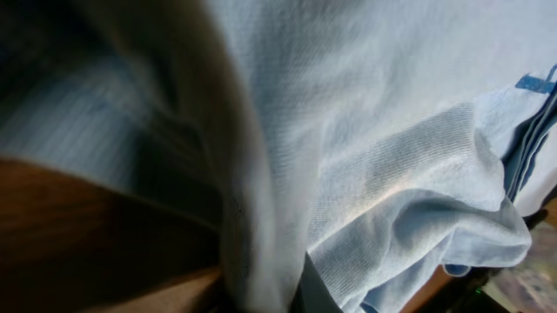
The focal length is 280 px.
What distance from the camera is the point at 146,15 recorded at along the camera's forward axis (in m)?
0.053

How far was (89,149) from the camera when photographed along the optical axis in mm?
61

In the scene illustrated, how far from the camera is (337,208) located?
90 millimetres

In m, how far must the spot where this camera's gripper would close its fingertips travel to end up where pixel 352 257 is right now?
0.028

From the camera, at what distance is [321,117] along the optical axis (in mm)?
74

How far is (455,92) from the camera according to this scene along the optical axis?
97 millimetres

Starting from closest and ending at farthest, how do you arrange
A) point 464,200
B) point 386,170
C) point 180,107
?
point 180,107, point 386,170, point 464,200

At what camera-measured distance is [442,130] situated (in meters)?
0.103

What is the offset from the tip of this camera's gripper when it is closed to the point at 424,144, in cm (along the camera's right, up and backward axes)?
(5.2, 3.8, -0.4)

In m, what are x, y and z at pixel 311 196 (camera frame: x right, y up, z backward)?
(0.009, -0.011, -0.080)

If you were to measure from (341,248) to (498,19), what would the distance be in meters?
0.094

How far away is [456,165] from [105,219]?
4.66 inches

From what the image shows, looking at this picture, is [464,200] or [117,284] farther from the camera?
[464,200]

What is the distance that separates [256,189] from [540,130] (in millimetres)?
192

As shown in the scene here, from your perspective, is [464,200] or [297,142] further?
[464,200]

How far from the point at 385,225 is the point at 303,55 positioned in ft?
0.249

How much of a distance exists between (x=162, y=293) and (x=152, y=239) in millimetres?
13

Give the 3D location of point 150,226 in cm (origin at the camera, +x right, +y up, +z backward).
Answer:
(-3.3, -1.8, -7.1)

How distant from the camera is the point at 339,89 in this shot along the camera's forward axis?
0.241ft

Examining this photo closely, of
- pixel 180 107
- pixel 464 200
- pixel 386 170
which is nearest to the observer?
pixel 180 107

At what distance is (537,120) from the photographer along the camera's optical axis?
0.538 feet

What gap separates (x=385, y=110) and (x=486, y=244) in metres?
0.132

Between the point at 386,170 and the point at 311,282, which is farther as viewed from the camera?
the point at 386,170

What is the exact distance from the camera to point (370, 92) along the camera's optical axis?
0.079 m

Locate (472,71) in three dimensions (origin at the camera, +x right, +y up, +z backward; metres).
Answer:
(0.067, 0.030, -0.098)

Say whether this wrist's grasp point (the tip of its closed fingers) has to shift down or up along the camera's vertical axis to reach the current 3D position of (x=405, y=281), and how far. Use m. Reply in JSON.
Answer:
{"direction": "down", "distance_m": 0.033}

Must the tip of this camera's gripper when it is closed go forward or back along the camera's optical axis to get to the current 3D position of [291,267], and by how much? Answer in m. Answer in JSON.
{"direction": "back", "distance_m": 0.021}
